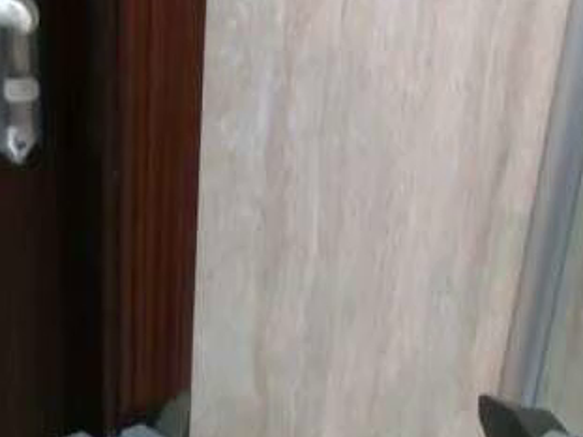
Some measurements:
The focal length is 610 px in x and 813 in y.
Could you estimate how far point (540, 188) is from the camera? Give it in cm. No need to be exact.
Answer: 72 cm
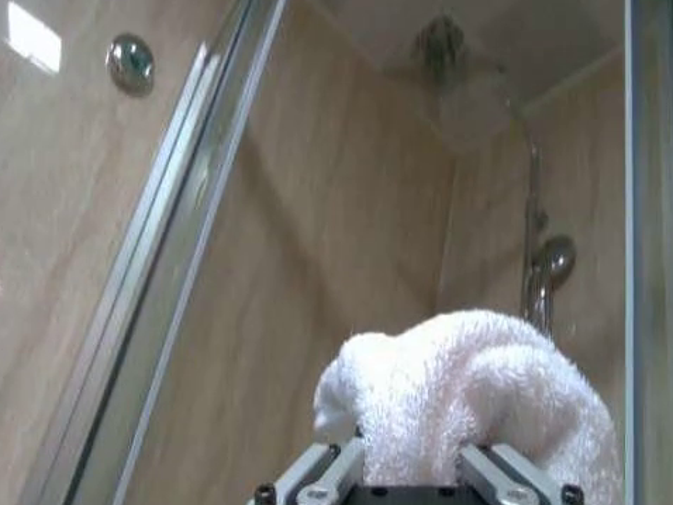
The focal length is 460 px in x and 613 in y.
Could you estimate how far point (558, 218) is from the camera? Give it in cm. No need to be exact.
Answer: 112 cm
